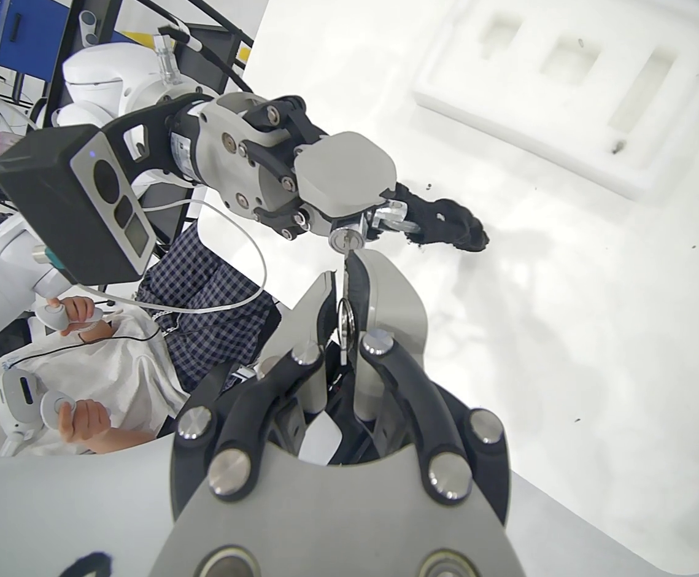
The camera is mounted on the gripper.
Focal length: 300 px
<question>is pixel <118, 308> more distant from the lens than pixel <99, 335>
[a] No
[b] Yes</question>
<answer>b</answer>
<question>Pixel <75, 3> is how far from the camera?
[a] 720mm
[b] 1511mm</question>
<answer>a</answer>
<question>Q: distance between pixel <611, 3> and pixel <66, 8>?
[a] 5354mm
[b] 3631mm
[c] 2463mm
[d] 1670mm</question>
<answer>c</answer>
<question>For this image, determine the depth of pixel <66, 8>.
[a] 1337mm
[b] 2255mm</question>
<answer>a</answer>
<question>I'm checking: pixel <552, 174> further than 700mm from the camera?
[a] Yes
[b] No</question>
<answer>b</answer>
